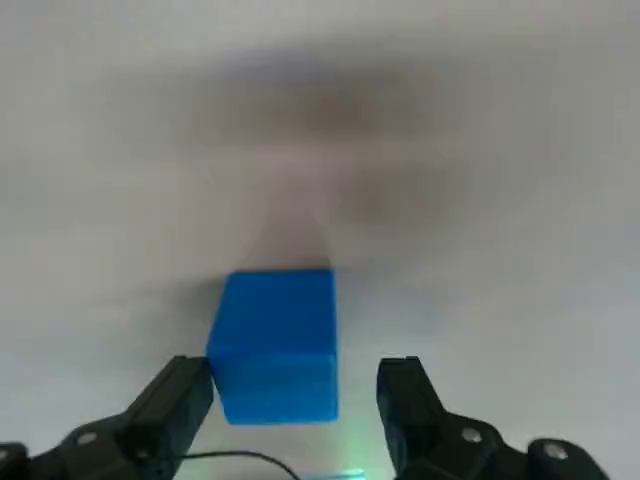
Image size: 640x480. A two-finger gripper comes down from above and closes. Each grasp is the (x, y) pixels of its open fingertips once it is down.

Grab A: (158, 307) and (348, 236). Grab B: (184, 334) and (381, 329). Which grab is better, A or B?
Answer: B

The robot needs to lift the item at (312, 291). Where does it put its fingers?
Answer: [[205, 335], [360, 332]]

